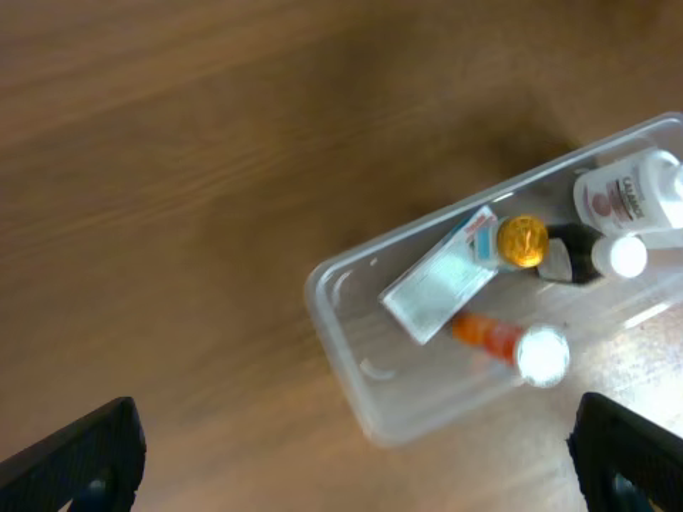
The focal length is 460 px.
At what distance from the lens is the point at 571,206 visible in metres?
0.431

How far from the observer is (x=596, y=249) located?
32.4 cm

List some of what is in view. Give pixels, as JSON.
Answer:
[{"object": "container", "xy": [349, 334]}]

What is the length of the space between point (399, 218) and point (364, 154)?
0.066 meters

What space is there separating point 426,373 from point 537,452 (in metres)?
0.131

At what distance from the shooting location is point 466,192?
0.424 m

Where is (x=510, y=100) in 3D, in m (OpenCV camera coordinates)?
(0.160, -0.148, 0.431)

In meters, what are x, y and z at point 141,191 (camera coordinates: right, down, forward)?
(-0.172, -0.056, 0.405)

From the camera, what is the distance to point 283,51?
41.8 cm

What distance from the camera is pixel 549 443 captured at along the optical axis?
42.1 cm

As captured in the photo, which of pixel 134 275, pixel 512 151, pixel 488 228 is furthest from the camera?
pixel 512 151

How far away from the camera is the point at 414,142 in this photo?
423 millimetres

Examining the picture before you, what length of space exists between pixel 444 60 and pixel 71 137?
1.107 feet

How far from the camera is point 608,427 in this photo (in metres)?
0.081

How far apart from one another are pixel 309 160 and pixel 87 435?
0.356 metres

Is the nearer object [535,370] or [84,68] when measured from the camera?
[535,370]

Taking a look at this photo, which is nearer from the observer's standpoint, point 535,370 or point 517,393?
point 535,370

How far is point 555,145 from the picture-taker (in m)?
0.432
